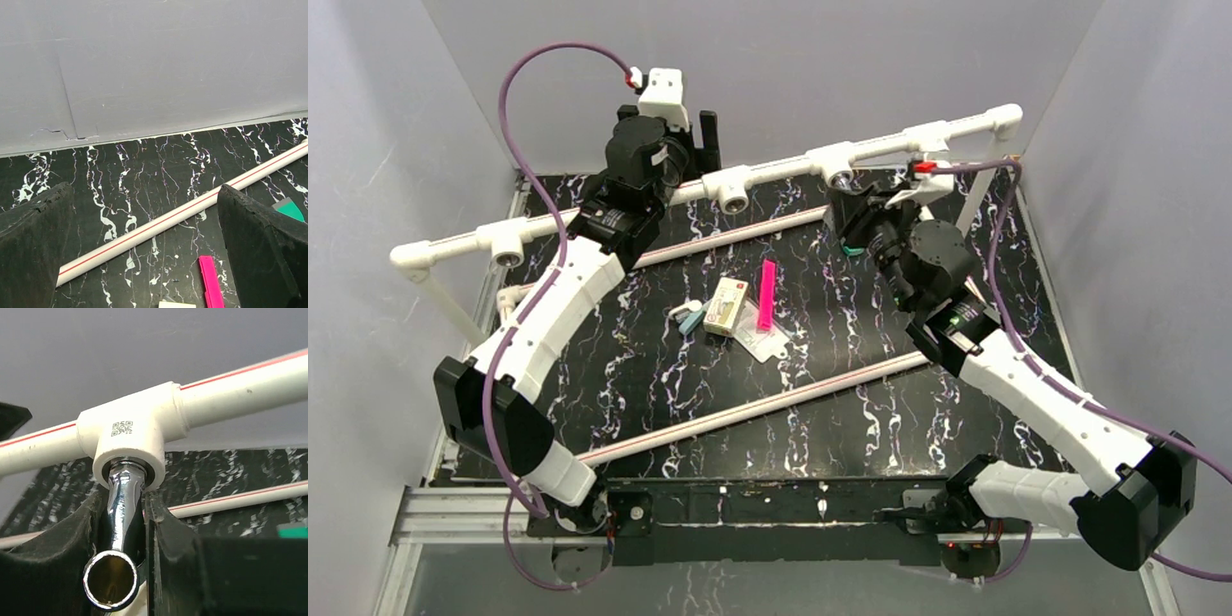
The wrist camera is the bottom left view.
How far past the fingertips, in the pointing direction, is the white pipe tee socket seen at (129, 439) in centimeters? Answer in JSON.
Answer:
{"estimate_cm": 1.5}
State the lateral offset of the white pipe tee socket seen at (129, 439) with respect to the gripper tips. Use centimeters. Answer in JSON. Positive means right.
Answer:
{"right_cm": 0.4}
